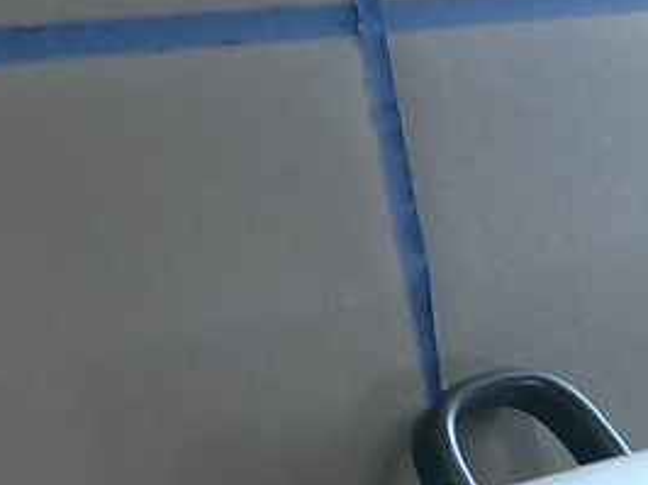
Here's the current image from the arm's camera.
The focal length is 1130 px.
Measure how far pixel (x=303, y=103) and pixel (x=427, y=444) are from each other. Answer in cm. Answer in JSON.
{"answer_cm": 10}
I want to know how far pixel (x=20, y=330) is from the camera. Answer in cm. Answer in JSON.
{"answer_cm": 28}
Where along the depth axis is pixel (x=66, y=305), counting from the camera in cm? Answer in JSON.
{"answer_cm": 28}
